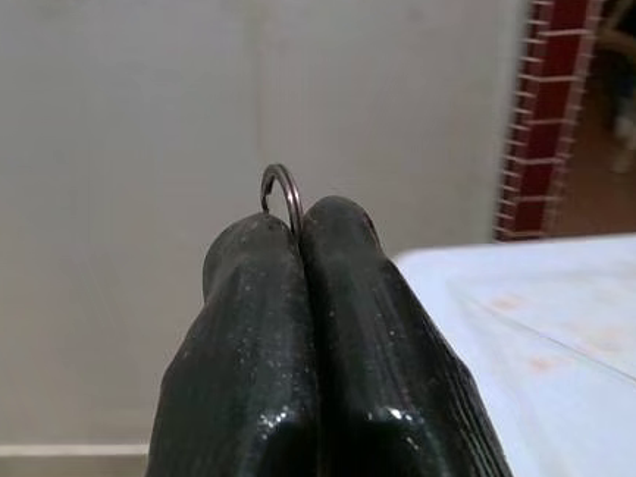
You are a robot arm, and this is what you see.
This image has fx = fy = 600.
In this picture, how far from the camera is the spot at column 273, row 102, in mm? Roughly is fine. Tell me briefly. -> About 687 mm from the camera.
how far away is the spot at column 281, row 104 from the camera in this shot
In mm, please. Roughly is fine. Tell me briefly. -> 688 mm.
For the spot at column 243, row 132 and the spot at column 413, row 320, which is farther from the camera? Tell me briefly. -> The spot at column 243, row 132, by depth.
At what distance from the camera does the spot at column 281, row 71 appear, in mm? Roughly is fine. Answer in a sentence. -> I'd say 668 mm.
